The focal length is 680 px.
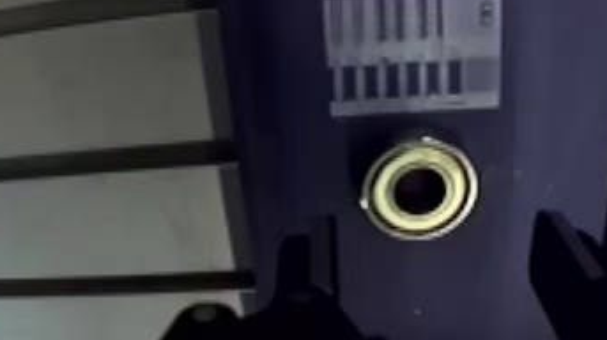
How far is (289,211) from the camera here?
8.35 inches

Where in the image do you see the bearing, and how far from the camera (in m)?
(418,188), 0.203 m

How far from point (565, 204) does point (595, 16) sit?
64mm

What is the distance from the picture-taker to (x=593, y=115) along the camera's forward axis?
197 mm

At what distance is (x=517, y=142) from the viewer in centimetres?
20.2

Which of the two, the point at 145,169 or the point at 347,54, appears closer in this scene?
the point at 347,54

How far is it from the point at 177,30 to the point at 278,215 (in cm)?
6.4

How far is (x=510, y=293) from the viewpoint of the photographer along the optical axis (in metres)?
0.230

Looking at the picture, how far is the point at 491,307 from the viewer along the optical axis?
0.233 metres

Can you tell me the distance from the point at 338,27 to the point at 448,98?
0.127 ft

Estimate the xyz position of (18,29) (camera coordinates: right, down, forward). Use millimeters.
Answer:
(-88, -44, 195)

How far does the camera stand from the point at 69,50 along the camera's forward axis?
7.67 inches

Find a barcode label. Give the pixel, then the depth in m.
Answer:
[416, 52], 0.188 m

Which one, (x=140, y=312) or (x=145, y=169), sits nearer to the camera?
(x=145, y=169)

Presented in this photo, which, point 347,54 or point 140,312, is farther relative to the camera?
point 140,312

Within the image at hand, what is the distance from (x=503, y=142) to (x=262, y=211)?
2.98 inches

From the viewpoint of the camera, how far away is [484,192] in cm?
21.0

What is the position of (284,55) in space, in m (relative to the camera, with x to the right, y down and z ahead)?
(-0.005, -0.032, 0.189)

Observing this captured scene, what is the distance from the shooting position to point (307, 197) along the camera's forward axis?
0.690 feet

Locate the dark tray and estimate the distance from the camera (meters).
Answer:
(278, 43), 0.187 meters
